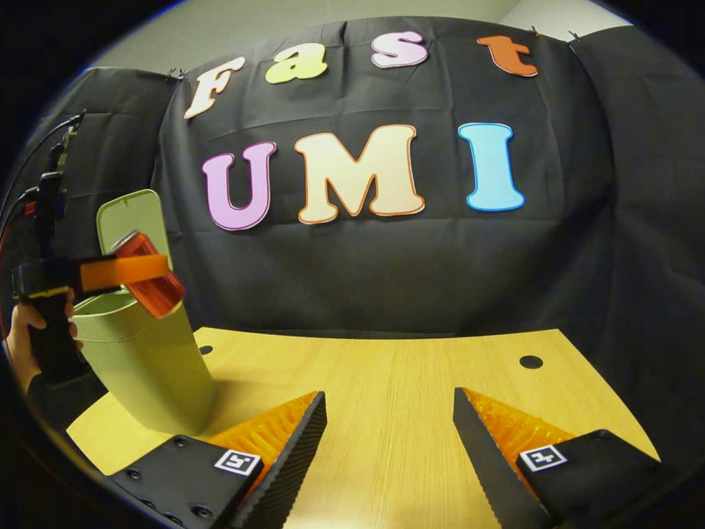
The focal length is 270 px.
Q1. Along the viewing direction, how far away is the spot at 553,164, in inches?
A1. 21.9 inches

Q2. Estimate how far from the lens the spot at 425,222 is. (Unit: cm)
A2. 66.9 centimeters

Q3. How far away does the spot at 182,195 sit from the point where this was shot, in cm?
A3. 84.9 centimeters

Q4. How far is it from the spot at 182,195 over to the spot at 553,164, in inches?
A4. 47.3 inches

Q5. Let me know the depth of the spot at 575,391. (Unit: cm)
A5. 31.1 centimeters

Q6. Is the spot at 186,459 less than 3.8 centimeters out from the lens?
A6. No

